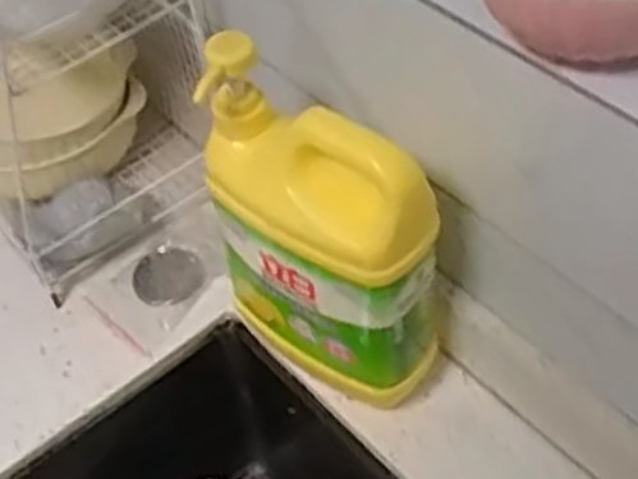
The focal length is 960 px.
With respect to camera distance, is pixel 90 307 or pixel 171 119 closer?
pixel 90 307

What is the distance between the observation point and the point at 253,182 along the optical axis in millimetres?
558

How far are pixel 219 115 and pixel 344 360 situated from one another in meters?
0.18

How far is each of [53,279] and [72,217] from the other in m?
0.05

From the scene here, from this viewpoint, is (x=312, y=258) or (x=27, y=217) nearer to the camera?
(x=312, y=258)

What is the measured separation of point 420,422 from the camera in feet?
2.14

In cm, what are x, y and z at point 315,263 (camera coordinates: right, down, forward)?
(-0.2, 1.4, 55.2)

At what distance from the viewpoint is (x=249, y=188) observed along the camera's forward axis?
55.8 centimetres

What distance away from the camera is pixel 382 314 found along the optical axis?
55.9cm

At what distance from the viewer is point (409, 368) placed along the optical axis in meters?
0.61

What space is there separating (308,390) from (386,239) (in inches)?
7.63

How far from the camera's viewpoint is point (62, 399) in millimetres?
681

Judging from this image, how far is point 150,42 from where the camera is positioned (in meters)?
0.77

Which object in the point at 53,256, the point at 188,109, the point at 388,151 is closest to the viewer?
the point at 388,151

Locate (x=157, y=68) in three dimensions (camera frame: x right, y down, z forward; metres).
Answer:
(-0.133, -0.141, 0.788)

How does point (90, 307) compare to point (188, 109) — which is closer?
point (90, 307)

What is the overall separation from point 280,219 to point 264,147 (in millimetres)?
44

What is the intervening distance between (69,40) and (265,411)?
0.36 m

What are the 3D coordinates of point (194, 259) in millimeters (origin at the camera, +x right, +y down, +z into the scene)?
(-96, 16, 740)

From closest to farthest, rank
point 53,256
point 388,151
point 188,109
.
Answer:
1. point 388,151
2. point 53,256
3. point 188,109

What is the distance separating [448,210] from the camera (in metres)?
0.62

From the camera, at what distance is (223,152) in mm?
570
